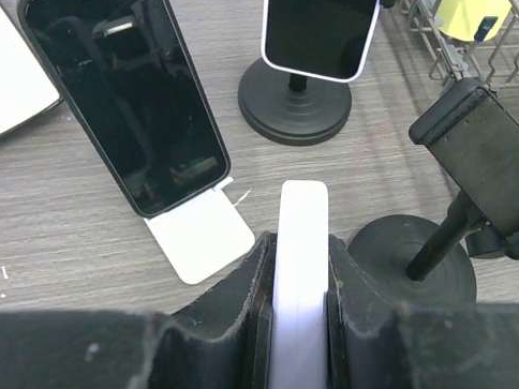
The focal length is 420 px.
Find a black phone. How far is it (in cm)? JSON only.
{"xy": [100, 27], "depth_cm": 22.4}
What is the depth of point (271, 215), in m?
0.362
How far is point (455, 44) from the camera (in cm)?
45.2
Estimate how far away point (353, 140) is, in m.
0.411
